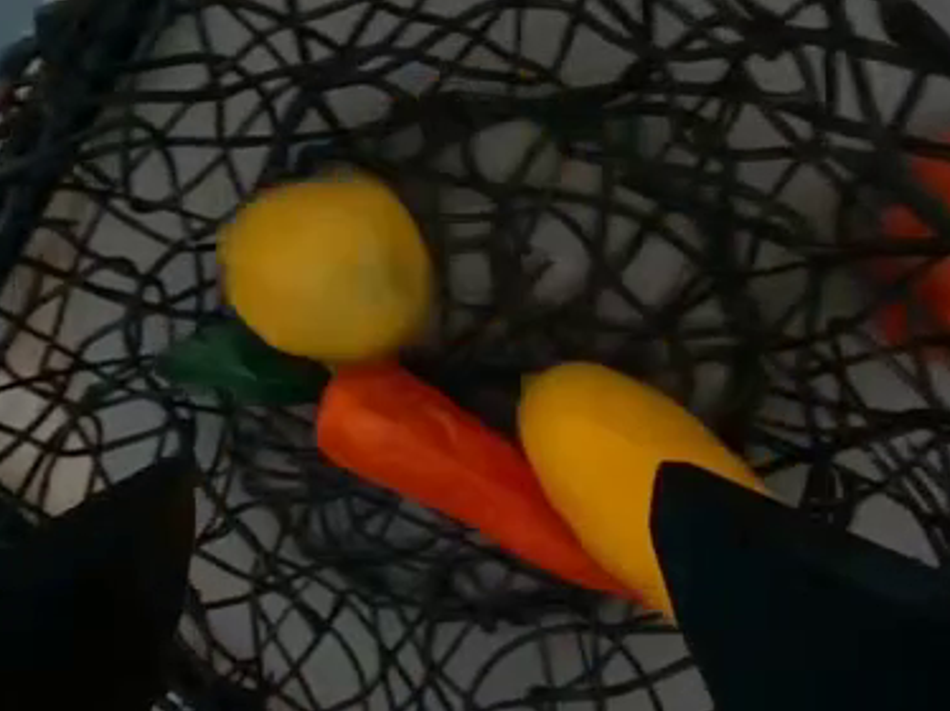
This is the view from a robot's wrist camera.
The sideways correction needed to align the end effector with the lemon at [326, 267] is 2.2 centimeters left.
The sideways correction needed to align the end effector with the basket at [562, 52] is 5.4 centimeters right.
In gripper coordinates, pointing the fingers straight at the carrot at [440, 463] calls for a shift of 1.5 centimeters right and 7.1 centimeters down.
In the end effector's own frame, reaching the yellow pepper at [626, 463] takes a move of 6.6 centimeters right, 5.5 centimeters down and 12.1 centimeters forward.
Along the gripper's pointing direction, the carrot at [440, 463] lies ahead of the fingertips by 15.4 centimeters.
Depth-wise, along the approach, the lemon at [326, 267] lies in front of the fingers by 14.6 centimeters.
